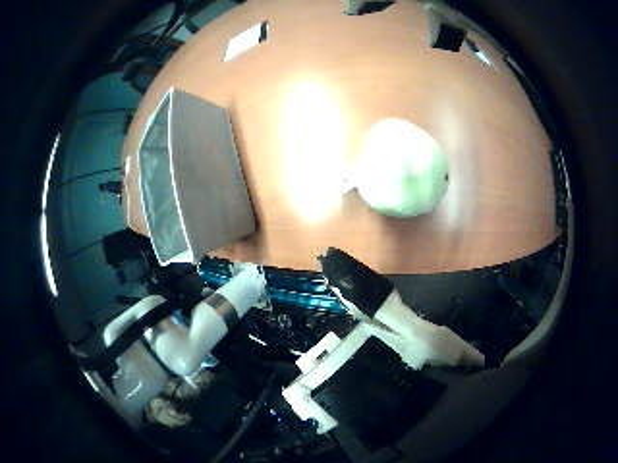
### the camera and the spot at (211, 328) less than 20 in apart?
Yes.

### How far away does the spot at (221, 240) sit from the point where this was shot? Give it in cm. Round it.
23 cm.

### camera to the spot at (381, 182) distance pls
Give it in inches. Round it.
About 5 in.

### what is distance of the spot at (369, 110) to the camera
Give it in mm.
Around 195 mm.

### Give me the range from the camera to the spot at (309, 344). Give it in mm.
508 mm, roughly.

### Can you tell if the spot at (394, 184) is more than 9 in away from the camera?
No.

